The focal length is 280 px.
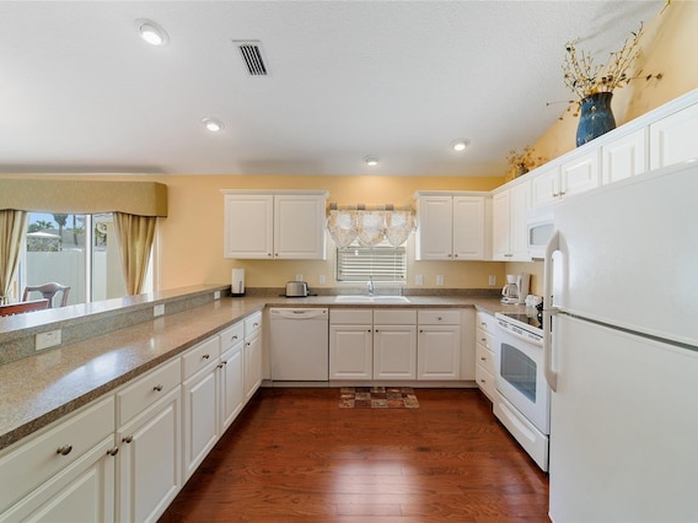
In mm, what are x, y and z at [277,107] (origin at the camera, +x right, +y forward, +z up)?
(-651, 2624, 1423)

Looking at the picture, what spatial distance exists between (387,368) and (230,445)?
5.09ft

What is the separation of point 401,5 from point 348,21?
35 centimetres

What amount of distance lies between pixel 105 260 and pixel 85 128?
1.70 m

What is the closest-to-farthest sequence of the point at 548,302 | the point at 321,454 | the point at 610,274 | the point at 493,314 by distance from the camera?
the point at 610,274 < the point at 548,302 < the point at 321,454 < the point at 493,314

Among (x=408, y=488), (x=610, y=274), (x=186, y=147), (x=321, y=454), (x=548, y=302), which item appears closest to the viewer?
(x=610, y=274)

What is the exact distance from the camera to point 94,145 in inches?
125

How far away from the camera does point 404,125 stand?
2.78 m

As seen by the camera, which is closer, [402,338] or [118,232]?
[402,338]

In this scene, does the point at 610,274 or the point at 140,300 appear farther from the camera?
the point at 140,300

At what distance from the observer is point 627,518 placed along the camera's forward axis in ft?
3.05

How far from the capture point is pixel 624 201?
941mm

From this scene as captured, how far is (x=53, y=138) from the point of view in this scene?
305 cm

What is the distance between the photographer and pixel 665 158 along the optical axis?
1392 millimetres

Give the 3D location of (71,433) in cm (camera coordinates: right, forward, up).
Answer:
(-89, 95, -56)

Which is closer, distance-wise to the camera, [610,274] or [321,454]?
[610,274]

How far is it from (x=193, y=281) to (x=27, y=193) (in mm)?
2104

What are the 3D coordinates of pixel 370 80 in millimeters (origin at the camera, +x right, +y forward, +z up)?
(185, 2298, 1485)

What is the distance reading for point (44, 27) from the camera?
197 centimetres

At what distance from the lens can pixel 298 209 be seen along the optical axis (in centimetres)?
329

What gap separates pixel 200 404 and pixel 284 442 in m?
0.74

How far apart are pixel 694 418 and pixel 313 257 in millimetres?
2952

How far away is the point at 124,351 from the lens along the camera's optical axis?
1.43 m
